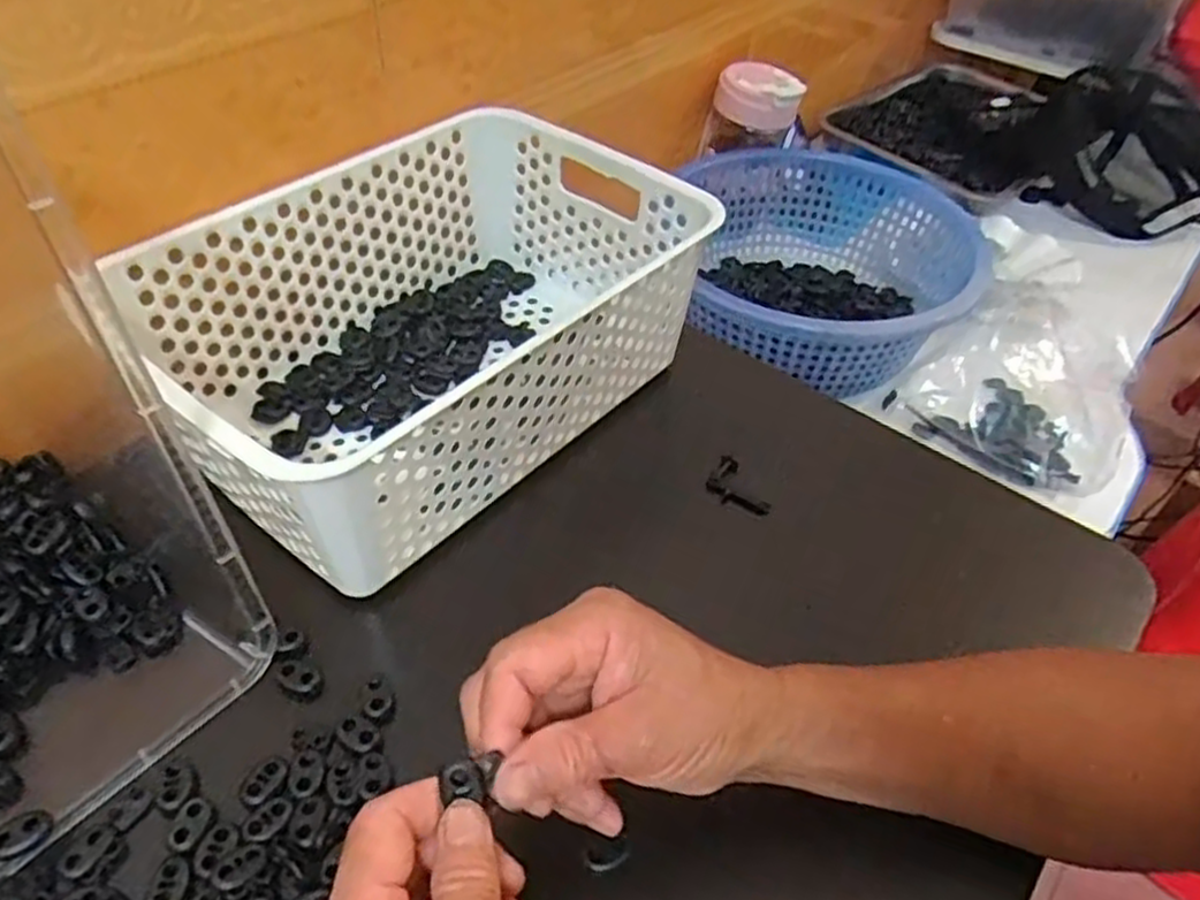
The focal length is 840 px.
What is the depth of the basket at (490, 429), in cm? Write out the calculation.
Edges: (193, 461), (724, 208)
True size ≈ 34.2 cm
Size in pixels = sqrt((724 - 193)^2 + (461 - 208)^2) = 588 px
Distance from the camera = focal length * true size / size in pixels = 840 * 34.2 / 588 = 48.9 cm
